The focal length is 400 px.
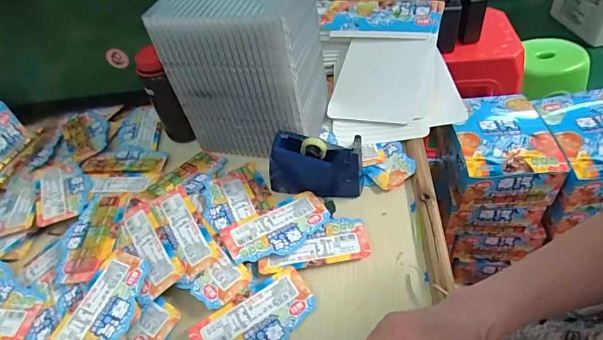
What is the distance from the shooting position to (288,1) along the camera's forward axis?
0.596m

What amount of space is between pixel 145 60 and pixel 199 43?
135mm

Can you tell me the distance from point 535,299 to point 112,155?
647mm

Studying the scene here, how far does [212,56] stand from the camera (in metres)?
0.528

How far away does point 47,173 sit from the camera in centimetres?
64.8

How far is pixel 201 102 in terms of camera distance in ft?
1.952

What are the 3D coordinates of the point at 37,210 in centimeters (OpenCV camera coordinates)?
(-39.1, 6.0, 58.7)

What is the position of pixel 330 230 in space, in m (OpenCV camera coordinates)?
(0.040, 0.083, 0.543)

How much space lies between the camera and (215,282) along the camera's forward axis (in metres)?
0.494

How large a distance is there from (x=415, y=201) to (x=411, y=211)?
0.056ft

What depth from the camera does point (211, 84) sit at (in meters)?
0.564

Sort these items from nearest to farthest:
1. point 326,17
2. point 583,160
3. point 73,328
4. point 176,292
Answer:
point 73,328
point 176,292
point 583,160
point 326,17

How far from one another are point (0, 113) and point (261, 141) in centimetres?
48.6

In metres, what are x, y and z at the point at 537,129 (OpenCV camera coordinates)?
(0.395, -0.068, 0.661)

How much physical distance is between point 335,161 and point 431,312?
0.269 meters

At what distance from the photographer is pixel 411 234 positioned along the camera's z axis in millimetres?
533

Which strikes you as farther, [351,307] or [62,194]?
[62,194]

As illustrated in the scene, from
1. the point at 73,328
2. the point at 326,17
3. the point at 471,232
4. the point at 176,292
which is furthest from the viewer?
the point at 326,17

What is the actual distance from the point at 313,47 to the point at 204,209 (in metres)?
0.314

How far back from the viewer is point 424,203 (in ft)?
1.811

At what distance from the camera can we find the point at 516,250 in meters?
0.767

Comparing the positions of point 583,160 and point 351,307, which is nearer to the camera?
point 351,307

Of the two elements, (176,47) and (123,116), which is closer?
(176,47)
